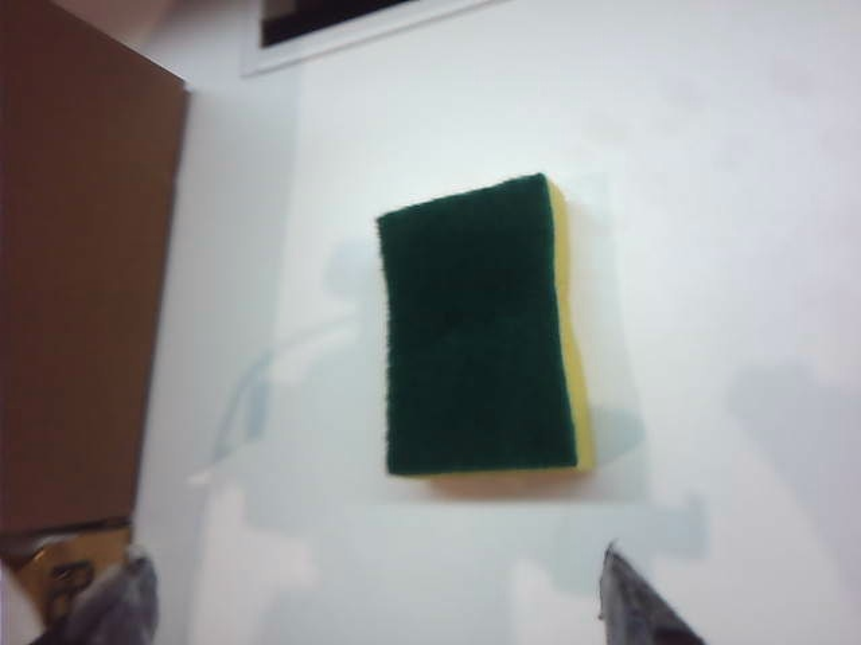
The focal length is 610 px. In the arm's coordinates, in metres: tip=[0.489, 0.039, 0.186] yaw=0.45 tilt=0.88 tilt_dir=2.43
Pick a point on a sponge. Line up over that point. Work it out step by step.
Sponge: at (483, 344)
Spot straight below the gripper: (587, 510)
Offset right in the image ≈ -0.027 m
Offset up in the image ≈ 0.056 m
Image right, in the arm's axes = (cos(yaw), sin(yaw)) = (cos(0.45), sin(0.45)) = (0.900, 0.435)
Image up, in the arm's axes = (-sin(yaw), cos(yaw)) = (-0.435, 0.900)
Move = offset right × image right + offset up × image up = -0.027 × (0.900, 0.435) + 0.056 × (-0.435, 0.900) = (-0.049, 0.039) m
Goal = tip + move = (0.489, 0.039) + (-0.049, 0.039) = (0.440, 0.078) m
Distance to move = √((-0.049)² + 0.039²) = 0.063 m
Lined up already (within 0.02 m)? 0.063 ≥ 0.02, so no
